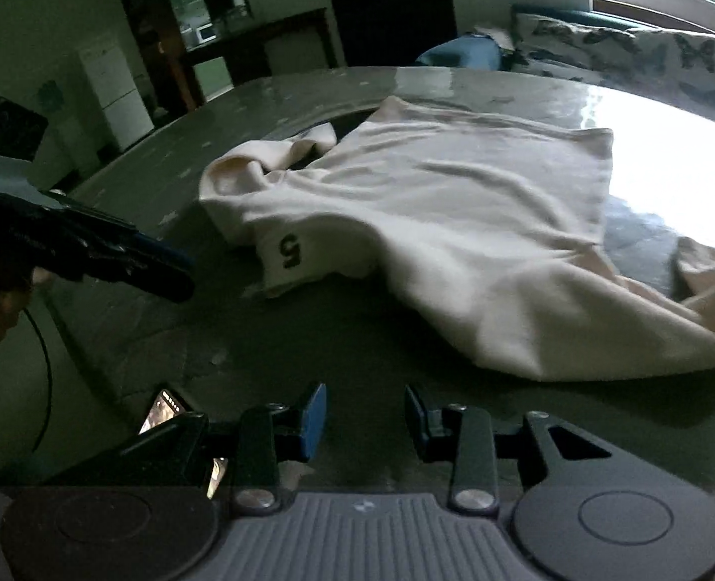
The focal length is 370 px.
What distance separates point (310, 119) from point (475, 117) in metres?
0.232

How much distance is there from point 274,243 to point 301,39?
2.628 metres

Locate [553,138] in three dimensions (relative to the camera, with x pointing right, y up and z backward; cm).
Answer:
(19.6, 15.4, -31.5)

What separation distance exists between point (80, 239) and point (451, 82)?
53.3 cm

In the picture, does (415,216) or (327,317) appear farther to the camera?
(415,216)

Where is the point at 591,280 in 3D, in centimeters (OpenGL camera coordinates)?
(11.6, 0.5, -15.9)

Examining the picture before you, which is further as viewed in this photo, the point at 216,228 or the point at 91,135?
the point at 91,135

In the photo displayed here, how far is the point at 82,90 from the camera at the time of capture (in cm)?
262.0

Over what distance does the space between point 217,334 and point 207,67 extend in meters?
3.895

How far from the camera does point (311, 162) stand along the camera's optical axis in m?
0.352

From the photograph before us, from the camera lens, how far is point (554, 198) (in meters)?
0.239

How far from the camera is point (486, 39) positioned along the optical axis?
49.19 inches

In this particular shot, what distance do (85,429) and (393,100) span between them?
45.1 cm

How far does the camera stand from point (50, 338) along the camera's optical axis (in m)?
0.273

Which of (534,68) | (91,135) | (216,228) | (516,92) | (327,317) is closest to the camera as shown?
(327,317)

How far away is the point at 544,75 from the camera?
121.5 centimetres

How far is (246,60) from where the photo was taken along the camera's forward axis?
245.8 cm

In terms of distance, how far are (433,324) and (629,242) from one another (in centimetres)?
16.6

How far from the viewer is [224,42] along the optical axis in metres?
1.900

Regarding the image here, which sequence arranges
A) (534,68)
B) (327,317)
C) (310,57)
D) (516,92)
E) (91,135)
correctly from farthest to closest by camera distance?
(91,135) → (310,57) → (534,68) → (516,92) → (327,317)

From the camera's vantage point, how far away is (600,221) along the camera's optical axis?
0.700ft

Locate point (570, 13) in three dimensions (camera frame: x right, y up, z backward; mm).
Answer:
(990, 1315, -1174)

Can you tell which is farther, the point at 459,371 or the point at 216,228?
the point at 216,228
